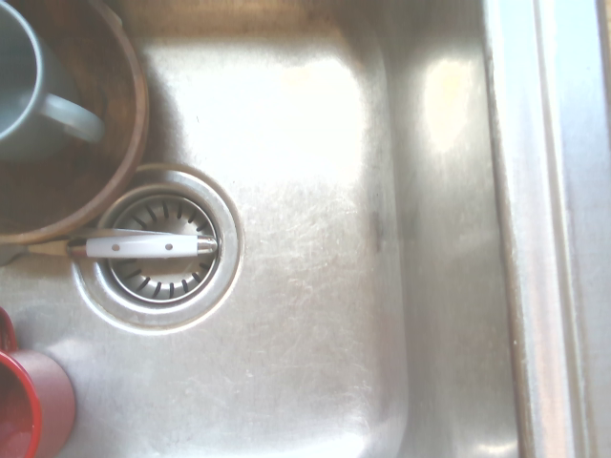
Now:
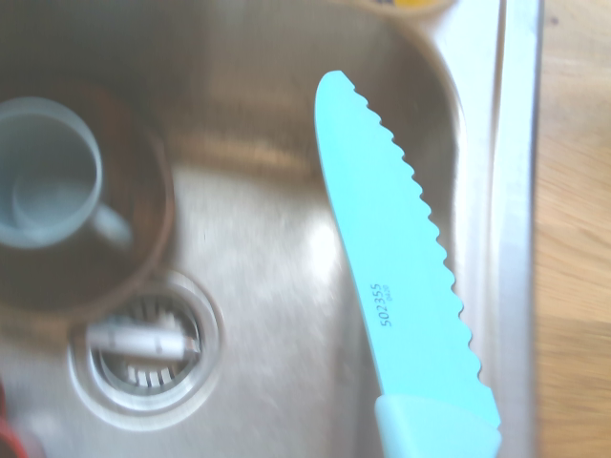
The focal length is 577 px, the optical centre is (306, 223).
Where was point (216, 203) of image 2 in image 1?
[201, 75]
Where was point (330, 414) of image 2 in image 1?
[375, 287]
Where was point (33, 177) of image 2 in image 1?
out of view
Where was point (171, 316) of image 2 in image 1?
[177, 211]
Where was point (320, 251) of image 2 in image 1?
[332, 107]
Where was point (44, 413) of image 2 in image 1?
[61, 336]
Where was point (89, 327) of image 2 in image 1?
[90, 242]
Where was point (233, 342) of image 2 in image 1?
[251, 227]
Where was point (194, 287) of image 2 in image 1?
[195, 175]
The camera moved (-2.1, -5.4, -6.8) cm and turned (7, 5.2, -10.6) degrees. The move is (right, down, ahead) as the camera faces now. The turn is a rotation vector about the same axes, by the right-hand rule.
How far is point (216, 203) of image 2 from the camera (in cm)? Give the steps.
Match in image 1: (201, 75)
Lens distortion: small
With the camera's turn undone = (201, 75) rotated by (-7, -5.2, 10.6) degrees = (172, 125)
Parallax in y = 125 - 203 = -78 px
Pixels from centre = 125 - 223 = -98 px
Depth = (focal length * move down - pixels from centre * move ahead) / parallax = (577 * (-5.4) - (-98) * (-6.8)) / (-78) = (-3115.8 - 666.4) / (-78) = -3782.2 / (-78) = 48.5 cm
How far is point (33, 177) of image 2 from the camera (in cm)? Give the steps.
Match in image 1: out of view, so can't triangulate
Depth ~ 44.5 cm
